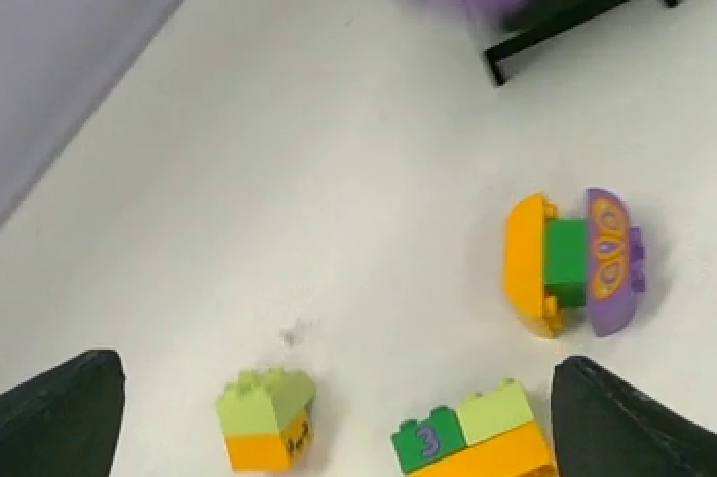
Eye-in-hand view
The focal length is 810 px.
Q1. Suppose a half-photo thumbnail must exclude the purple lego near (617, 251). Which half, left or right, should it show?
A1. Left.

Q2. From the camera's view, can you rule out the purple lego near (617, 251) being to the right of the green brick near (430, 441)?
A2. No.

